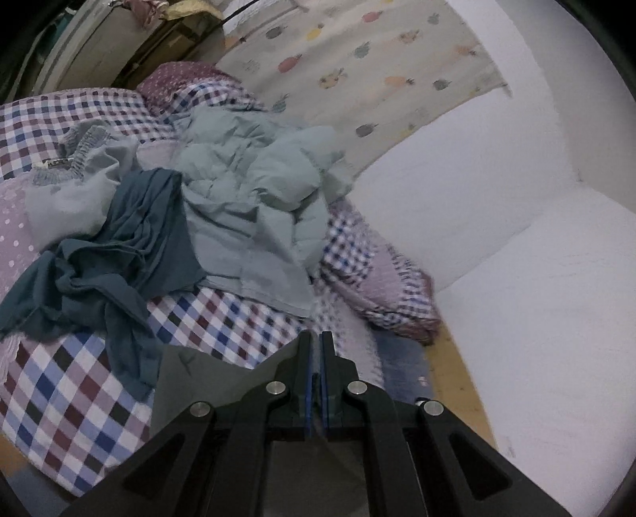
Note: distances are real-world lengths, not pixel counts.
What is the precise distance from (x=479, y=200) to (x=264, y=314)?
1.524 metres

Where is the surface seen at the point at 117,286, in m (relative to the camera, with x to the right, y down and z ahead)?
(-0.224, 0.013, 0.214)

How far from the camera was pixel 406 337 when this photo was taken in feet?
4.099

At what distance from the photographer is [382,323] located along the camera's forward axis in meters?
1.200

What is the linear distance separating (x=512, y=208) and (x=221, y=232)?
185.7cm

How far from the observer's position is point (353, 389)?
7.6cm

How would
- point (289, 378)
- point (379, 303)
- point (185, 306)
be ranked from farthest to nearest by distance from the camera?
point (379, 303) → point (185, 306) → point (289, 378)

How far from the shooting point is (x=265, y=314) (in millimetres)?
594

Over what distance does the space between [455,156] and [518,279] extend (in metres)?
0.918

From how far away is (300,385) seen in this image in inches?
3.19

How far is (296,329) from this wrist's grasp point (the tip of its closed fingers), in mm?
545

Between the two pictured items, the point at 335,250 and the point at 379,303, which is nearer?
the point at 335,250

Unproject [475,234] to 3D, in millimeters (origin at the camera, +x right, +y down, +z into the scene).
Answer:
(1127, -279, 1408)

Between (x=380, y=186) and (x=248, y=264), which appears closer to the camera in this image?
(x=248, y=264)

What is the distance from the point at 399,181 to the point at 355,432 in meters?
1.438

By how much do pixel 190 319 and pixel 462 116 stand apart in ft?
5.423

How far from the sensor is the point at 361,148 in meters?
1.205

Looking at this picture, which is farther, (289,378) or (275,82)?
(275,82)

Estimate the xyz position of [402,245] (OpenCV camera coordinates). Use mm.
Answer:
(568, -188, 1475)

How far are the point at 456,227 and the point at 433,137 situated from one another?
1.993ft

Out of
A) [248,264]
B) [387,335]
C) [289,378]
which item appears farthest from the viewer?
[387,335]

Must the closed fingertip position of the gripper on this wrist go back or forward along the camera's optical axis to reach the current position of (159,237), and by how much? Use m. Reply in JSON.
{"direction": "forward", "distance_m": 0.210}

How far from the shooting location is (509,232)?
1.375m

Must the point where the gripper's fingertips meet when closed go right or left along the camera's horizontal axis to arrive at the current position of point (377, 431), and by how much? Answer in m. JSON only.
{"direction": "right", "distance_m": 0.018}

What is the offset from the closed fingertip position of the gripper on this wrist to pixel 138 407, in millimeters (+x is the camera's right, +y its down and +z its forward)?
(-222, 134, 87)

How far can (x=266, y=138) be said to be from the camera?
0.690 meters

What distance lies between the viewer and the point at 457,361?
1.152 meters
